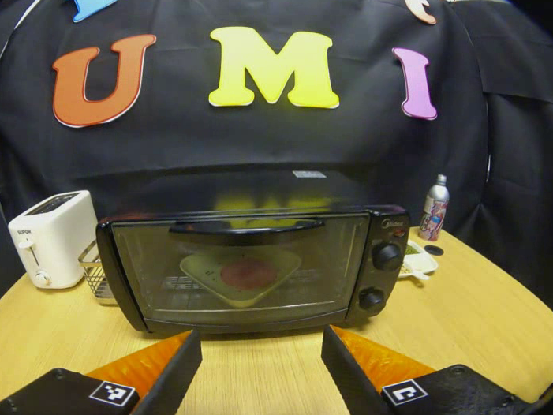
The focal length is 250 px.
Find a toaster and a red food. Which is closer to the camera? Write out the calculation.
Toaster: pixel (50, 229), depth ≈ 30.1 cm
Red food: pixel (247, 275), depth ≈ 24.6 cm
Compare the depths: 24.6 < 30.1
Closer: red food
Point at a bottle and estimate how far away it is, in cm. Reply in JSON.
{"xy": [436, 202], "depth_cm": 48.4}
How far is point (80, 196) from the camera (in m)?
0.412
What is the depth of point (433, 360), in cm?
22.6
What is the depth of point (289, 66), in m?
0.511
